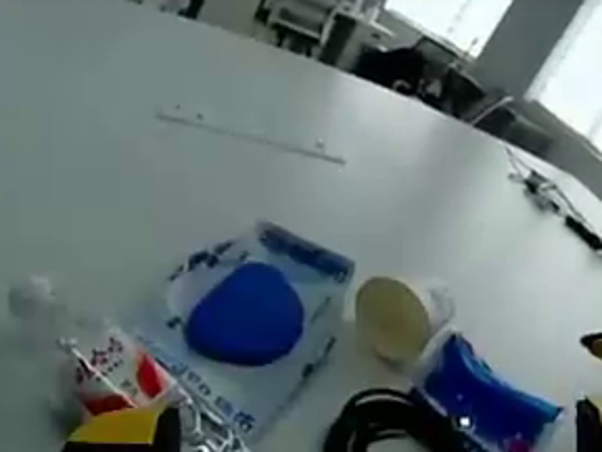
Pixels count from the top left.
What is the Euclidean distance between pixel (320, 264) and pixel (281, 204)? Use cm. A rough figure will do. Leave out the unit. 12
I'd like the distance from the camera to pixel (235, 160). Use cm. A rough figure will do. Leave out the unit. 54
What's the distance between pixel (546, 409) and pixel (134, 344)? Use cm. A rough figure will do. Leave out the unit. 33
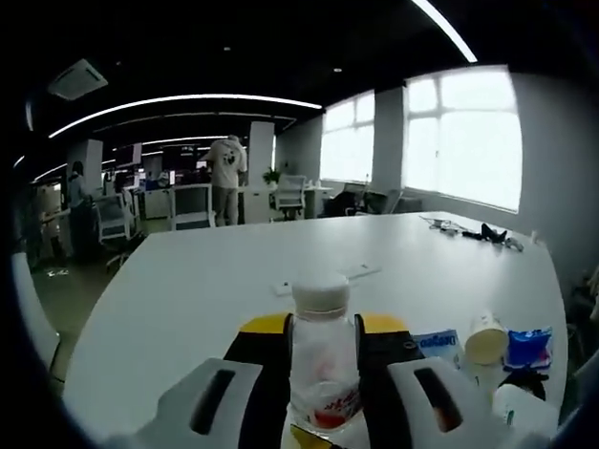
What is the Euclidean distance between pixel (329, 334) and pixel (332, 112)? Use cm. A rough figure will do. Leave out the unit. 465
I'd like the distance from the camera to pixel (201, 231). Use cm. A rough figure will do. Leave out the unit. 82
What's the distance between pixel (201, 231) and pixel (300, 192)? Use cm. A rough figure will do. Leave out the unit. 263
